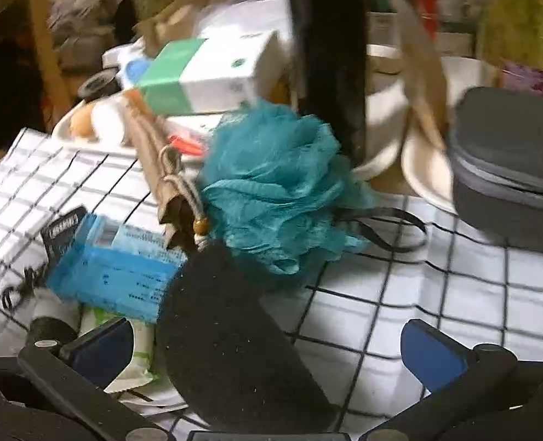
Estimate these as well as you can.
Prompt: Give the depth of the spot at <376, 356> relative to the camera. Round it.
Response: 24 cm.

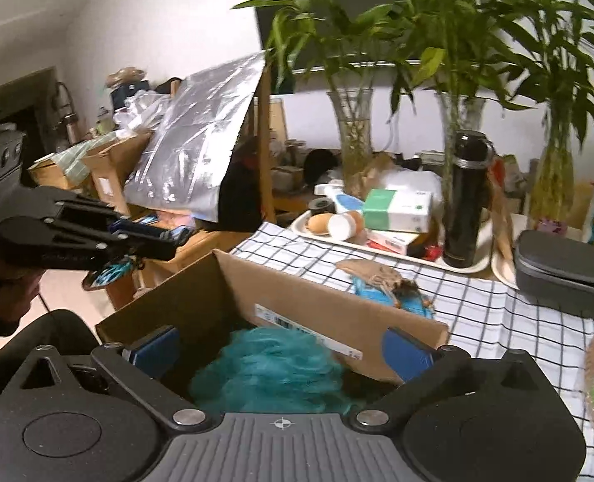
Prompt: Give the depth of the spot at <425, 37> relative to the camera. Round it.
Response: 48 cm.

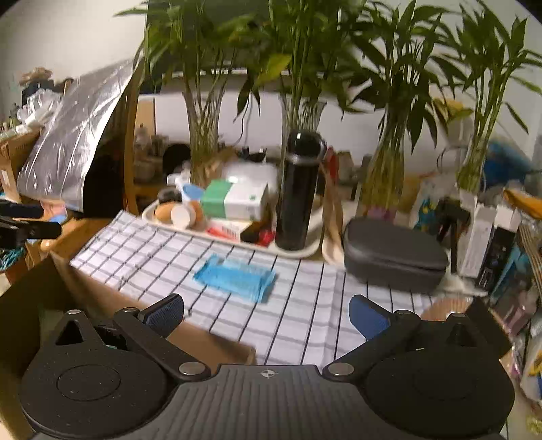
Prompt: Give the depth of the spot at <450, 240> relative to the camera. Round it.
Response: 47 cm.

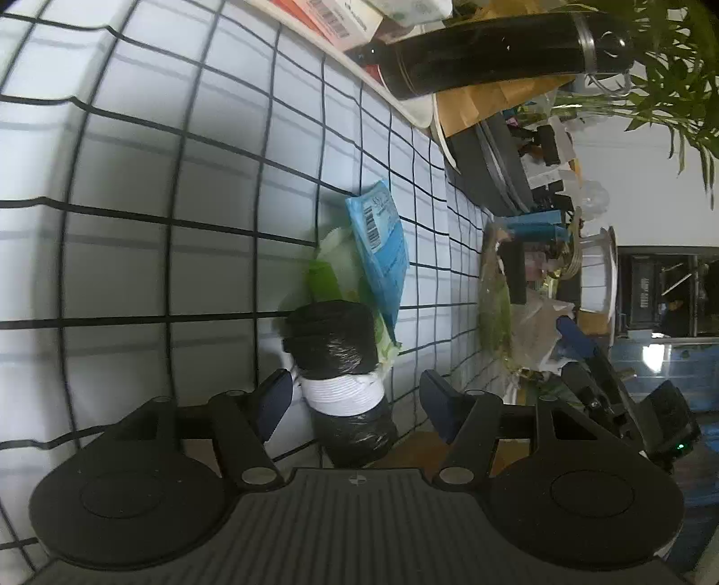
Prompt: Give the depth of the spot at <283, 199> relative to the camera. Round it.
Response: 17 cm.

